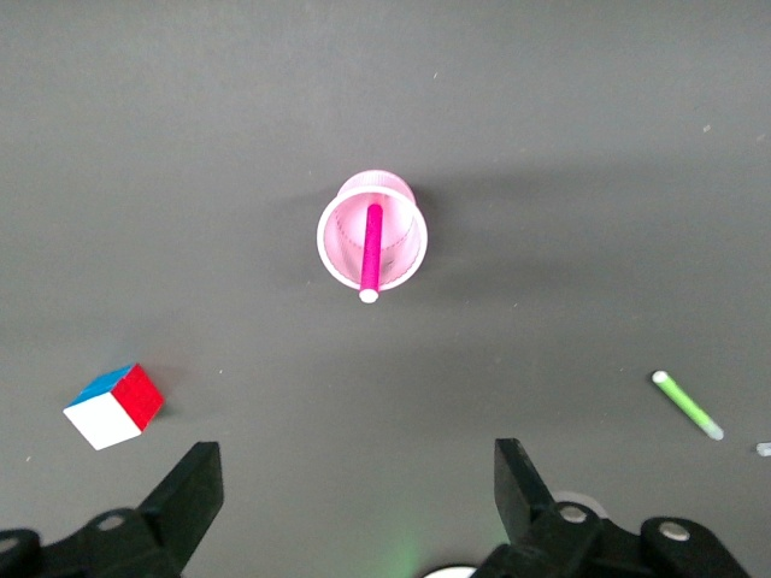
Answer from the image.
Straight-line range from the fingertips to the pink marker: 25 centimeters.
